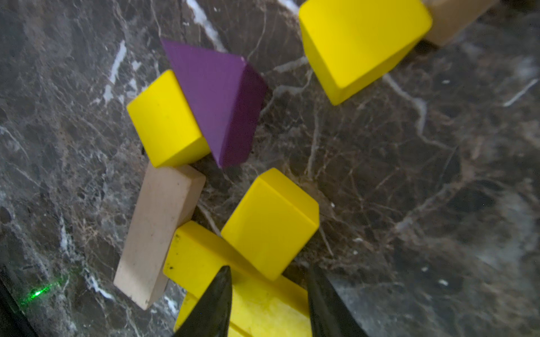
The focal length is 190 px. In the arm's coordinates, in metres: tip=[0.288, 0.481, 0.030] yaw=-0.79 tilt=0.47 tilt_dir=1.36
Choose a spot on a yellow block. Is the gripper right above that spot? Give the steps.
Yellow block: pixel (173, 141)
Going straight down, the gripper lands at: (276, 260)
Gap right in the picture: about -0.039 m
Gap up in the picture: about 0.061 m
Picture right, in the arm's axes = (cos(yaw), sin(yaw)) = (cos(-0.79), sin(-0.79)) = (0.704, -0.710)
Picture up, in the arm's axes = (-sin(yaw), cos(yaw)) = (0.710, 0.704)
Move = gap right * picture right + gap up * picture up = -0.039 * (0.704, -0.710) + 0.061 * (0.710, 0.704) = (0.016, 0.071) m
Target = tip + move = (0.288, 0.481) + (0.016, 0.071) = (0.304, 0.552) m
Distance to move = sqrt(0.016^2 + 0.071^2) = 0.073 m
Lined up (within 0.02 m)? 0.073 >= 0.02, so no
